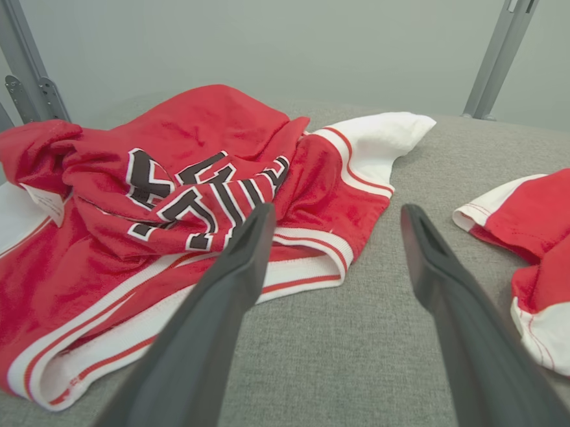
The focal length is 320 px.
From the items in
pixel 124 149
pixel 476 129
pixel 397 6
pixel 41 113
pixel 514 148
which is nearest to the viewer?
pixel 124 149

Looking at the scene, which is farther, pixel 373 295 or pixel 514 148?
pixel 514 148

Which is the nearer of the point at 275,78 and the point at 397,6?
the point at 397,6

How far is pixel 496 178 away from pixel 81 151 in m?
0.329

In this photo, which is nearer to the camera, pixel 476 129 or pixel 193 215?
pixel 193 215

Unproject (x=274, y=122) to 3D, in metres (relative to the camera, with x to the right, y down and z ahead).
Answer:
(-0.009, -0.081, 0.282)

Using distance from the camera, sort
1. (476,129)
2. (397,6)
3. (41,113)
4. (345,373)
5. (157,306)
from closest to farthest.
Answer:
(345,373) → (157,306) → (476,129) → (397,6) → (41,113)

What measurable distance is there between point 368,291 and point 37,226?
0.215 metres

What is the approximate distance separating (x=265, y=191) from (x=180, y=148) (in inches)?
5.02

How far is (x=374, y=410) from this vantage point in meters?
0.148

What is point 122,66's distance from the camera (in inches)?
28.16

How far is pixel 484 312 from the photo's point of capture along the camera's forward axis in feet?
0.204

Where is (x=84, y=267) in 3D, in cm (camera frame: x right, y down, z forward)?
(-10.9, 3.0, 18.9)

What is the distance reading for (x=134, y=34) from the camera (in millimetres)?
666

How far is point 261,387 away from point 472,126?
14.67 inches

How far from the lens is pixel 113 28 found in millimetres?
663

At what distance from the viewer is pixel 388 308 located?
18.0 centimetres

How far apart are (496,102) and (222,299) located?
83.7 cm

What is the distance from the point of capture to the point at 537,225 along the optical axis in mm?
201

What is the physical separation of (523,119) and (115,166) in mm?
860

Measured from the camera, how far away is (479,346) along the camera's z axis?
0.058 meters

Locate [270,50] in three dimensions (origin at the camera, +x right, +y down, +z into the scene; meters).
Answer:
(-0.031, -0.345, 0.657)

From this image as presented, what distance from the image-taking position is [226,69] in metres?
0.695
